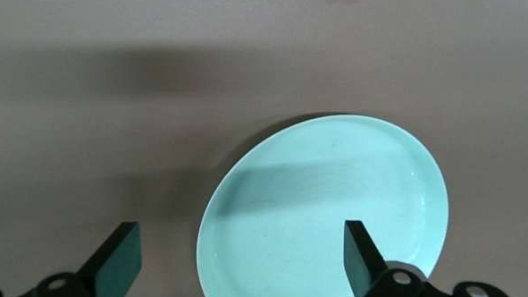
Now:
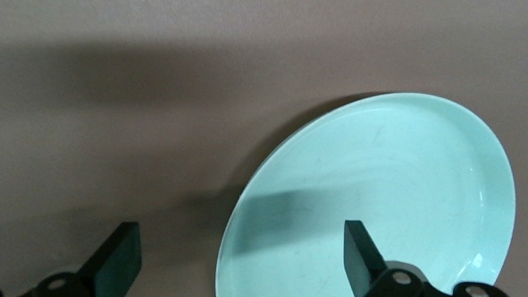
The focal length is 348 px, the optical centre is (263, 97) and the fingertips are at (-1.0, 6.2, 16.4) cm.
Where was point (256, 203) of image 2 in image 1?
[232, 193]
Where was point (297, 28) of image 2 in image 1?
[271, 57]
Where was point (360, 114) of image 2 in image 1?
[319, 128]
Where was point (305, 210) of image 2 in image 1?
[272, 202]
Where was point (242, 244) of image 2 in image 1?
[220, 223]
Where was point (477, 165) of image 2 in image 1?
[419, 178]
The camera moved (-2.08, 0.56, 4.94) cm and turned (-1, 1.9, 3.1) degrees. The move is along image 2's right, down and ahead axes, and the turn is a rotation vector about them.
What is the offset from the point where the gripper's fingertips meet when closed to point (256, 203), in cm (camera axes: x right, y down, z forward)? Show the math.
Same point in image 1: (232, 193)
Lens distortion: small
Without the rotation = (232, 193) rotated by (1, -1.9, -3.1) degrees = (226, 189)
Shift in x = 226 - 256 = -30 px
Pixels from centre = 226 - 263 = -37 px
Depth = (focal length * move right - pixels from centre * move ahead) / shift = (348 * (-2.08) - (-37) * 4.94) / (-30) = (-723.84 - (-182.78)) / (-30) = -541.06 / (-30) = 18.0 cm
Right of the camera = (x - centre x) * depth / focal length = (256 - 263) * 18.0 / 348 = -0.4 cm
Down from the camera = (y - centre y) * depth / focal length = (203 - 97) * 18.0 / 348 = 5.5 cm
From the fingertips = (right, down, depth) - fingertips = (-0.4, 5.5, 18.0) - (-1.0, 6.2, 16.4) = (0.6, -0.7, 1.6) cm
Between the fingers? no
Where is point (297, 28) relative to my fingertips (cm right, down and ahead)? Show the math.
Same point in image 1: (271, 57)
Lens distortion: small
Without the rotation = (271, 57) rotated by (1, -1.9, -3.1) degrees = (257, 51)
Shift in x = 257 - 297 = -40 px
Pixels from centre = 257 - 263 = -6 px
Depth = (focal length * move right - pixels from centre * move ahead) / shift = (348 * (-2.08) - (-6) * 4.94) / (-40) = (-723.84 - (-29.64)) / (-40) = -694.2 / (-40) = 17.4 cm
Right of the camera = (x - centre x) * depth / focal length = (297 - 263) * 17.4 / 348 = 1.7 cm
Down from the camera = (y - centre y) * depth / focal length = (28 - 97) * 17.4 / 348 = -3.4 cm
From the fingertips = (right, down, depth) - fingertips = (1.7, -3.4, 17.4) - (-1.0, 6.2, 16.4) = (2.7, -9.6, 1.0) cm
Between the fingers? no
